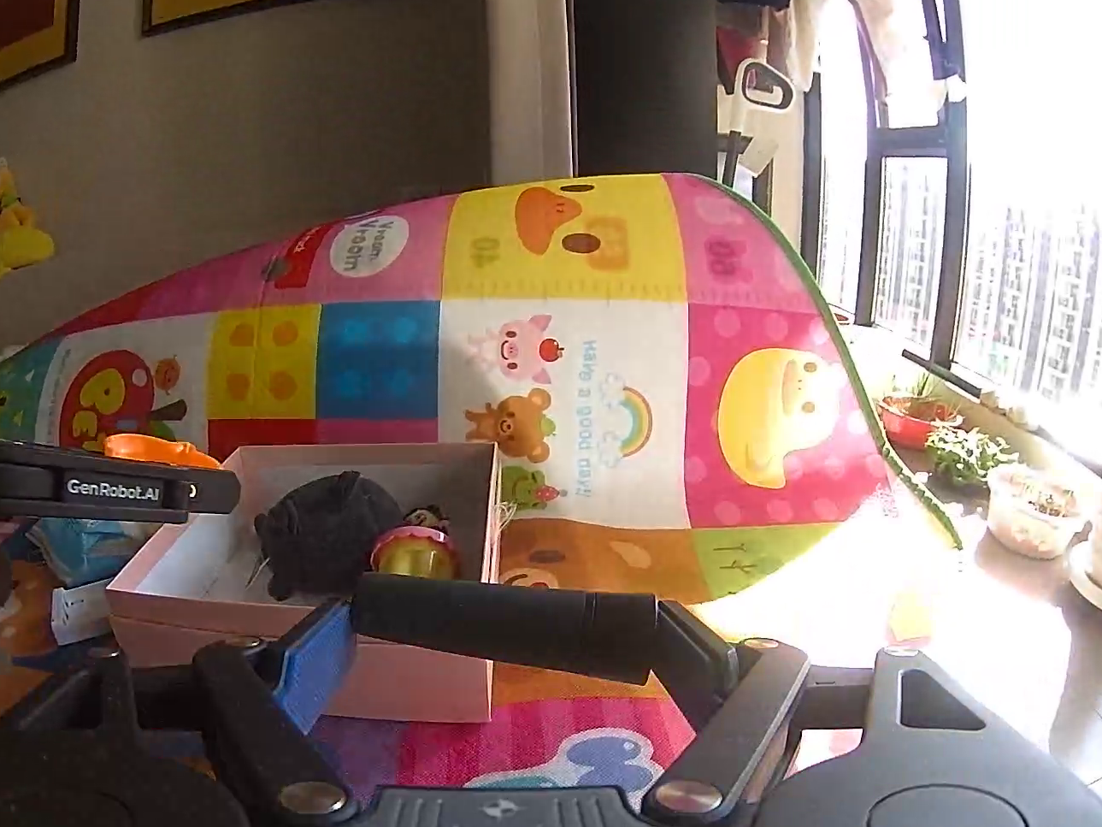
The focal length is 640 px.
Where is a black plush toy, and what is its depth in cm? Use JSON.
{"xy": [318, 535], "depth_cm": 36.8}
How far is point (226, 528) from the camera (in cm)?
42.9
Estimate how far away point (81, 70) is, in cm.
109.4
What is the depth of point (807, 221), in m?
2.73
